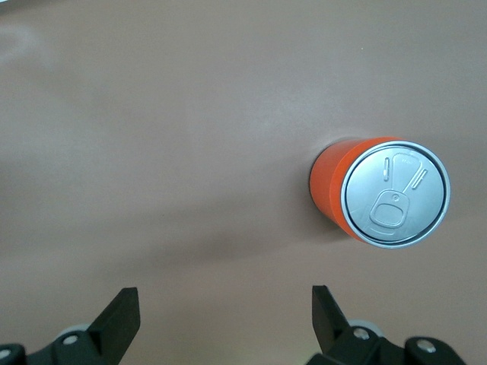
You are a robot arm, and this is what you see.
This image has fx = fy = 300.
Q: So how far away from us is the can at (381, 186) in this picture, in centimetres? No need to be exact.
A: 44
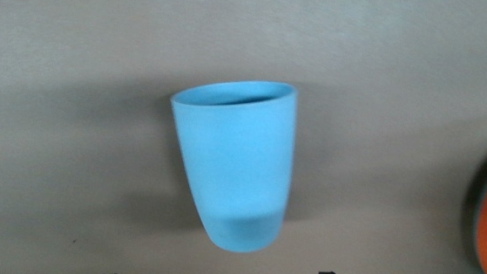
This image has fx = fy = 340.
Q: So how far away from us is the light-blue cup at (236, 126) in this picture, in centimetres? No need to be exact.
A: 19
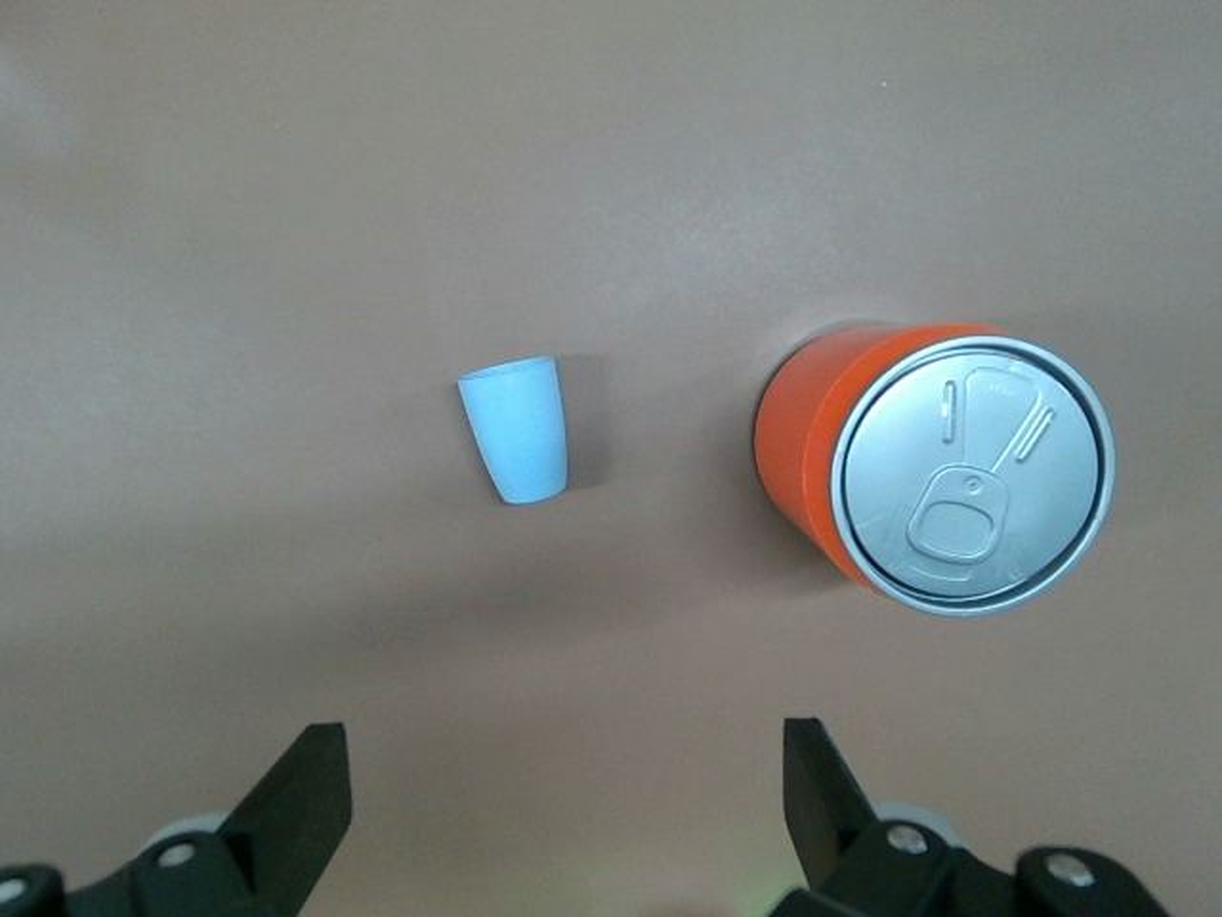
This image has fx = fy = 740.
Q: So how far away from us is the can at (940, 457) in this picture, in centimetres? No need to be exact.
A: 42
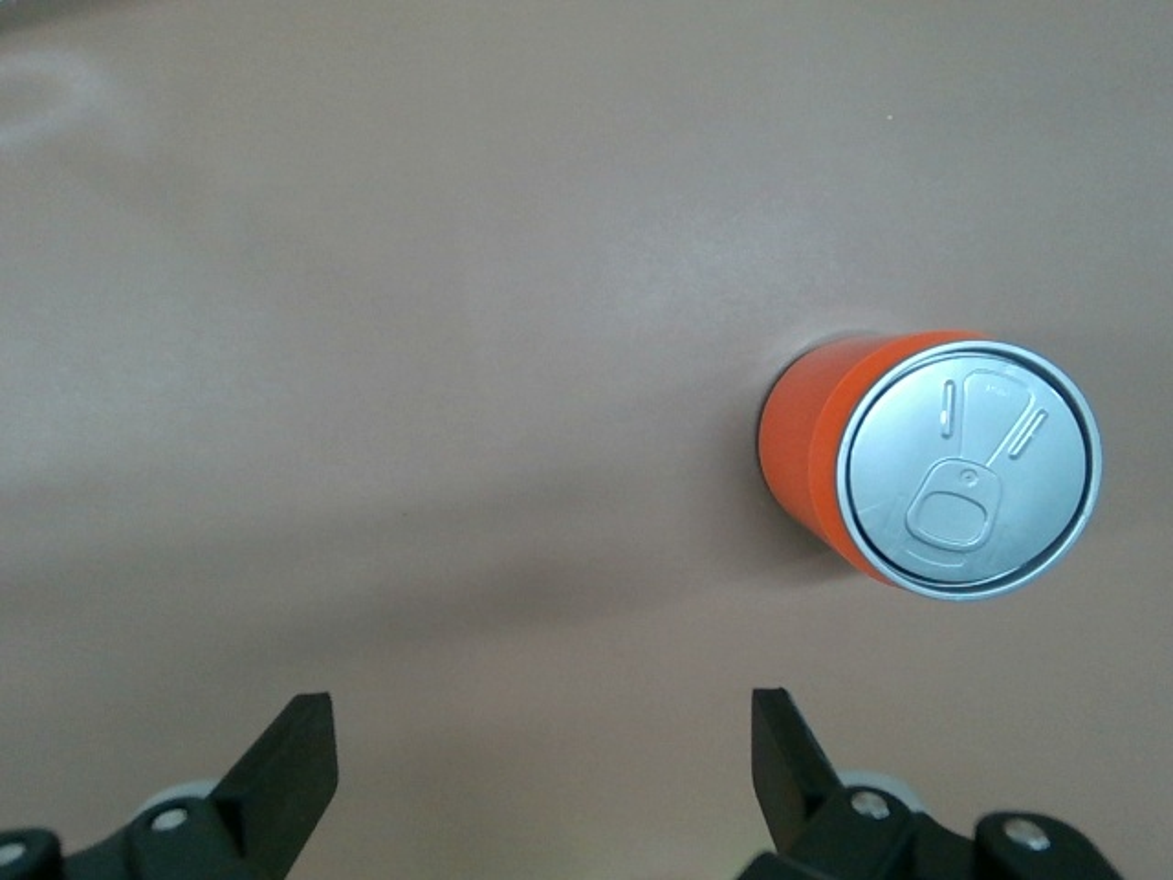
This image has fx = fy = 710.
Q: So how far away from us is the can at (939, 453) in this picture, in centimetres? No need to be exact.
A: 44
